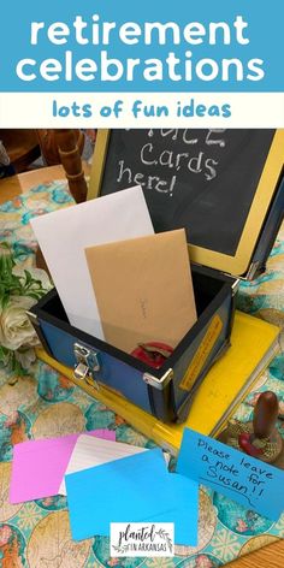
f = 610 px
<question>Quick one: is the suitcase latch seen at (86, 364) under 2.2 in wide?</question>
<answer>Yes</answer>
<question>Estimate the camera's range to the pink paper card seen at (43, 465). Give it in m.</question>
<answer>0.610 m from the camera.</answer>
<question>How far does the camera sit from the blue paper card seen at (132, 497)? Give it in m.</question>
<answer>It's 0.576 m away.</answer>
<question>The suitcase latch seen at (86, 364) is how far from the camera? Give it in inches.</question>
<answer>Its depth is about 23.6 in.</answer>
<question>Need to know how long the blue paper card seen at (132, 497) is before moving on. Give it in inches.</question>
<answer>Approximately 4.9 in.</answer>
